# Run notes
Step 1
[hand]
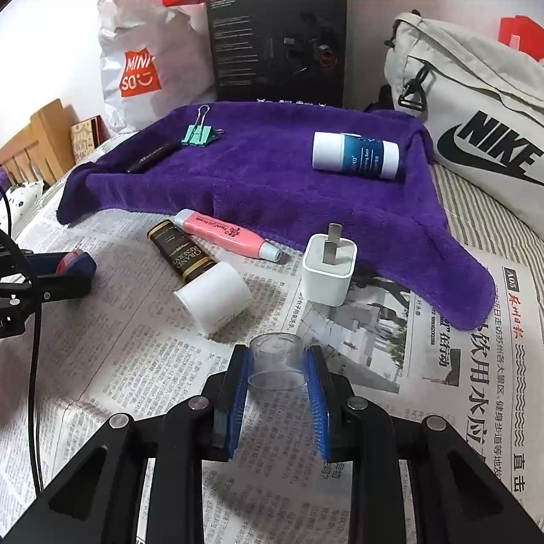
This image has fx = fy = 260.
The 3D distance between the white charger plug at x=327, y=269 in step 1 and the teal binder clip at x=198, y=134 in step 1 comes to 0.259 metres.
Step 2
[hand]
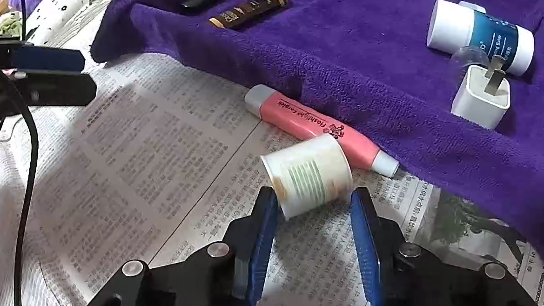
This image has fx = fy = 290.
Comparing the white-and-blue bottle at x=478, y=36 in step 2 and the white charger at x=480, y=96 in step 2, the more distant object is the white-and-blue bottle.
